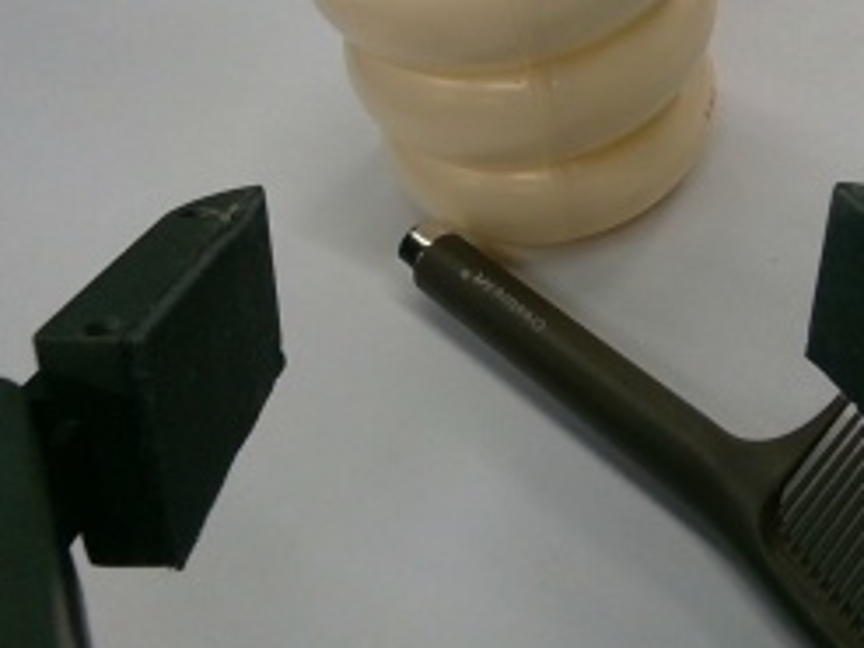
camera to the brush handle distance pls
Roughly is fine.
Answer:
17 cm
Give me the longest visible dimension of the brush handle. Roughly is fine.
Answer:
10 cm
